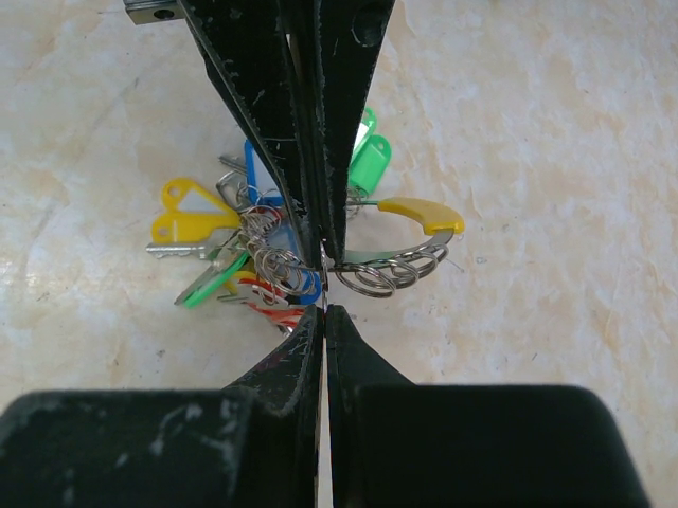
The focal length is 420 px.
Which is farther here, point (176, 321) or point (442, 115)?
point (442, 115)

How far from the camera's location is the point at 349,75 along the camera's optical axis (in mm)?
95

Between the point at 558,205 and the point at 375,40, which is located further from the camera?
the point at 558,205

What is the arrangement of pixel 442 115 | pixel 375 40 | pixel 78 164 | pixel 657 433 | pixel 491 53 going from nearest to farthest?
pixel 375 40 → pixel 78 164 → pixel 442 115 → pixel 491 53 → pixel 657 433

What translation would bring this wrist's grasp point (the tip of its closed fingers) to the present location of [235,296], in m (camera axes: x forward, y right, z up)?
(0.088, -0.055, -0.002)

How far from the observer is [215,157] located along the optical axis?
0.245 meters

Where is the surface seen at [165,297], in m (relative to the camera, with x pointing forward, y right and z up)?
(0.226, -0.095, -0.022)

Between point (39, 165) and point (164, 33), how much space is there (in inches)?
4.06

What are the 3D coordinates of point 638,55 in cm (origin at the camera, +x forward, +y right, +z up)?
(43.2, 31.5, 21.3)

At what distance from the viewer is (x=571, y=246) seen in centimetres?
36.0

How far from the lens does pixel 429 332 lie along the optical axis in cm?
29.2

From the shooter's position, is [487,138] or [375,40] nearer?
[375,40]

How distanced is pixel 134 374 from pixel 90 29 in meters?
0.189

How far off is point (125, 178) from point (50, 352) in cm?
9.6

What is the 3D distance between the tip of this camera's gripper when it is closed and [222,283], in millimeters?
101

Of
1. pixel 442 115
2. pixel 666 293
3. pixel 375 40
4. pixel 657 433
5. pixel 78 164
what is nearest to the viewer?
pixel 375 40

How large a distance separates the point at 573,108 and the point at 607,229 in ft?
0.382

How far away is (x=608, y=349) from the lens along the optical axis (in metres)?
0.366

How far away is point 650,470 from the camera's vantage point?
0.372 metres

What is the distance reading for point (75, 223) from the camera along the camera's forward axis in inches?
8.36

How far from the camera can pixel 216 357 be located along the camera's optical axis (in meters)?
0.233

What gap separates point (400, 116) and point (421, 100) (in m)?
0.025

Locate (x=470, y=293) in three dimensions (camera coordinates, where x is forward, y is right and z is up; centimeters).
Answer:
(31.0, 9.9, -2.7)

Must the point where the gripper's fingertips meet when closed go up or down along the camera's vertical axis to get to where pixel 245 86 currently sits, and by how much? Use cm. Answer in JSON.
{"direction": "up", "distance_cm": 5.8}

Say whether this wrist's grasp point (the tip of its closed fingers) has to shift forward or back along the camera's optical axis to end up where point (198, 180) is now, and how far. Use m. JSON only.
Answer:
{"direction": "forward", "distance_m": 0.090}

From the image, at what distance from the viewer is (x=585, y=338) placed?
35.6 cm

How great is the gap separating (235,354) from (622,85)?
452 millimetres
